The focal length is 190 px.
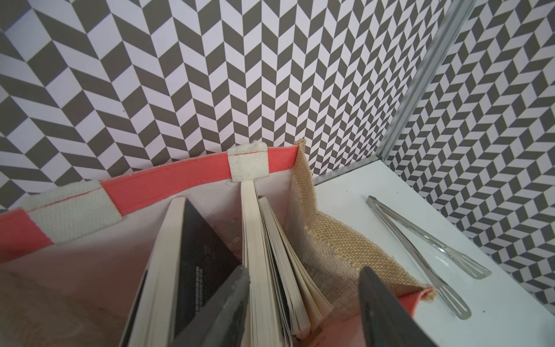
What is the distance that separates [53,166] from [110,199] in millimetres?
121

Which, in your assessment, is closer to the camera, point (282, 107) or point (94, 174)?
point (94, 174)

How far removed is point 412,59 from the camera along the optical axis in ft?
1.492

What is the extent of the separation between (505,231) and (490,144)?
0.648 feet

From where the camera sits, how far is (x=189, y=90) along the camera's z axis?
24.7 centimetres

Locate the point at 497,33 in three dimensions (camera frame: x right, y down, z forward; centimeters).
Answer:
(41.4, -25.7, 37.4)

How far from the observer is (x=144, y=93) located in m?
0.224

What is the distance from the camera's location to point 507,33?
36.4 centimetres

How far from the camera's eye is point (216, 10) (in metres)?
0.211

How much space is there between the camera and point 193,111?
265 mm

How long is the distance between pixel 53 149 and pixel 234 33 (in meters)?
0.235

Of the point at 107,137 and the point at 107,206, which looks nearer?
the point at 107,206

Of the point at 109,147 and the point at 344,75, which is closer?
the point at 109,147

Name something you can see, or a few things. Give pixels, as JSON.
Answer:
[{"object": "bag", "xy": [301, 234]}]

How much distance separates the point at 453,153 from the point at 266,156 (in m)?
0.522

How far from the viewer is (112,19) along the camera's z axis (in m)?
0.176

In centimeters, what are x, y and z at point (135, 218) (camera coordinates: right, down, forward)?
(-14.8, 4.1, 19.4)

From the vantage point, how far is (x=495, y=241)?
46.6 cm
